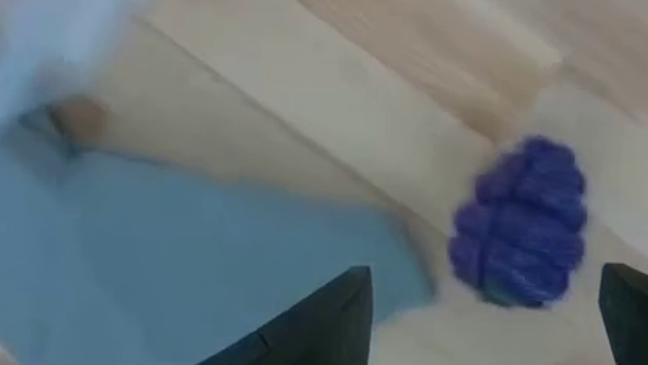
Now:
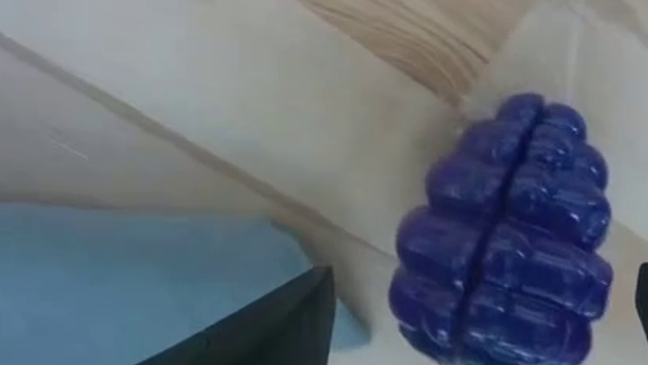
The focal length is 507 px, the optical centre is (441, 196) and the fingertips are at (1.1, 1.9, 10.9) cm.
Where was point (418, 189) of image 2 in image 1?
[469, 190]
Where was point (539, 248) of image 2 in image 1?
[538, 223]
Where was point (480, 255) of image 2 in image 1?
[502, 227]
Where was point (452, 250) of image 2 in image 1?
[486, 223]
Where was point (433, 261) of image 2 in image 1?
[475, 229]
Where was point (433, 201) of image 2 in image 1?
[477, 198]
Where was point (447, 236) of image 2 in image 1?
[484, 220]
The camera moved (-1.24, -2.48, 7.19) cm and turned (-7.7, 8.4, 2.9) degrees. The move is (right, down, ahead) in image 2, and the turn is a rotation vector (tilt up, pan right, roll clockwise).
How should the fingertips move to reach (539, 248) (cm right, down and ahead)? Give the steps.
In image 1: (538, 223)
Lens distortion: small
Corrected for the turn = (538, 223) rotated by (7.7, -8.4, -2.9) degrees = (462, 152)
Shift in y = 152 - 248 = -96 px
Pixels from centre = 152 - 196 = -44 px
Depth = (focal length · move down - pixels from centre · move ahead) / shift = (507 · (-2.48) - (-44) · 7.19) / (-96) = (-1257.36 - (-316.36)) / (-96) = -941 / (-96) = 9.8 cm
Right of the camera = (x - centre x) · depth / focal length = (539 - 441) · 9.8 / 507 = 1.9 cm
Down from the camera = (y - centre y) · depth / focal length = (248 - 196) · 9.8 / 507 = 1.0 cm
Offset = (right, down, depth) - fingertips = (1.9, 1.0, 9.8) - (1.1, 1.9, 10.9) = (0.8, -0.9, -1.1) cm
Is that point where the fingertips would close? maybe
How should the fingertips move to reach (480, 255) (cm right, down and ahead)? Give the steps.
In image 1: (502, 227)
Lens distortion: small
Corrected for the turn = (502, 227) rotated by (7.7, -8.4, -2.9) degrees = (427, 157)
Shift in y = 157 - 255 = -98 px
Pixels from centre = 157 - 196 = -39 px
Depth = (focal length · move down - pixels from centre · move ahead) / shift = (507 · (-2.48) - (-39) · 7.19) / (-98) = (-1257.36 - (-280.41)) / (-98) = -976.95 / (-98) = 10.0 cm
Right of the camera = (x - centre x) · depth / focal length = (480 - 441) · 10.0 / 507 = 0.8 cm
Down from the camera = (y - centre y) · depth / focal length = (255 - 196) · 10.0 / 507 = 1.2 cm
Offset = (right, down, depth) - fingertips = (0.8, 1.2, 10.0) - (1.1, 1.9, 10.9) = (-0.3, -0.7, -0.9) cm
Is that point where the fingertips would close? yes
